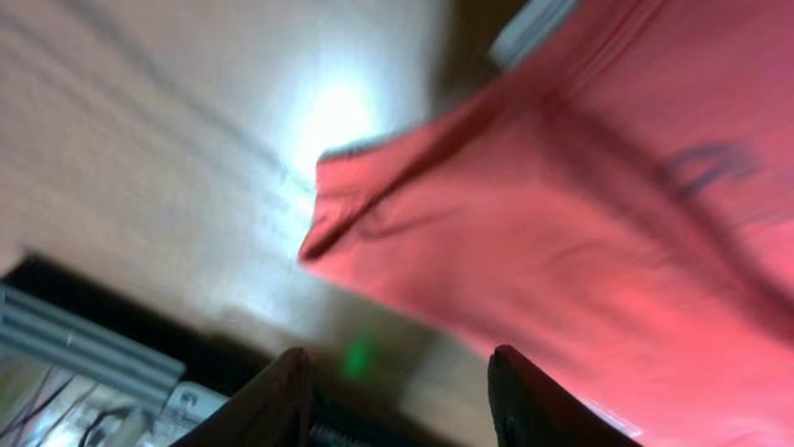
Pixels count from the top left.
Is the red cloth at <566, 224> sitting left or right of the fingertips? Right, as far as I can tell.
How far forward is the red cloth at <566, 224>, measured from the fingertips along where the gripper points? 84 millimeters along the approach axis.
